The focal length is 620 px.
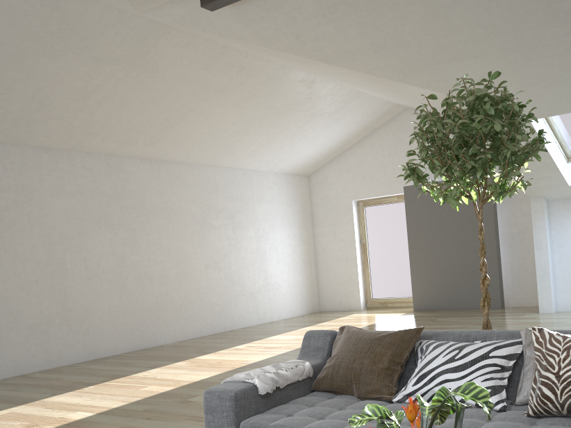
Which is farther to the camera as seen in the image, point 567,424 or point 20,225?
point 20,225

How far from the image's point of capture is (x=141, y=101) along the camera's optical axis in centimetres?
798

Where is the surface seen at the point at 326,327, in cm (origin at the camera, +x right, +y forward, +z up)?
(63, 946, -177)

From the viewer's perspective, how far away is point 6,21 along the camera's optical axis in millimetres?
5996

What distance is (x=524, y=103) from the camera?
675cm

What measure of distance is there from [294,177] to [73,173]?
4837mm

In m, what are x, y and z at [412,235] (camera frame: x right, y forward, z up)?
(2.27, 10.83, -0.38)

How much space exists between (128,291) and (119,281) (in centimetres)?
21

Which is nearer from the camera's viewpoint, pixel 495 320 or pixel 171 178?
pixel 495 320

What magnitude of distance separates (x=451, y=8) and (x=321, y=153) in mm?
6239

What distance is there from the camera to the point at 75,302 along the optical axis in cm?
819

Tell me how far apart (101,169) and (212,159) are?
2019mm

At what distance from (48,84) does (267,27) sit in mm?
2510

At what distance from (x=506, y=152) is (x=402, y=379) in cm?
124

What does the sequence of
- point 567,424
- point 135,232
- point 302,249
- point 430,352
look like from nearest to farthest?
point 567,424
point 430,352
point 135,232
point 302,249

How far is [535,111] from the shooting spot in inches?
270

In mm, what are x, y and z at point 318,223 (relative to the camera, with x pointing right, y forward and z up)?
(670, 12481, -186)

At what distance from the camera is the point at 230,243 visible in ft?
34.8

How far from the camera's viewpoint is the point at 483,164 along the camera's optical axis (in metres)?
3.04

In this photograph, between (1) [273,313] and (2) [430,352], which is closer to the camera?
(2) [430,352]

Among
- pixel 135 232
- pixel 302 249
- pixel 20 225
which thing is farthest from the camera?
pixel 302 249

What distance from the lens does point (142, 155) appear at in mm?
9251

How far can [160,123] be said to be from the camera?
862cm
